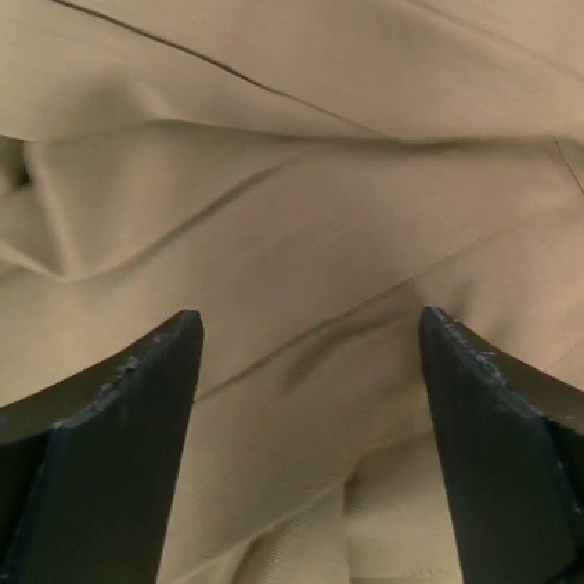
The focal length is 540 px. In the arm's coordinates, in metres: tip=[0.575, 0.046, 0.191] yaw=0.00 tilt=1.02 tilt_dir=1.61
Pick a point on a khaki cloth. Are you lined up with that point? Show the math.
Khaki cloth: pixel (300, 130)
Where the gripper would land if lowered vertically: (304, 312)
Error right in the image ≈ 0.000 m
Error up in the image ≈ 0.052 m
Image right, in the arm's axes = (cos(yaw), sin(yaw)) = (cos(0.00), sin(0.00)) = (1.000, 0.000)
Image up, in the arm's axes = (-sin(yaw), cos(yaw)) = (0.000, 1.000)
Move = error right · image right + error up · image up = 0.000 · (1.000, 0.000) + 0.052 · (0.000, 1.000) = (0.000, 0.052) m
Target = tip + move = (0.575, 0.046) + (0.000, 0.052) = (0.575, 0.098) m
Length of the move = √(0.000² + 0.052²) = 0.052 m
Lined up (within 0.02 m)? 0.052 ≥ 0.02, so no
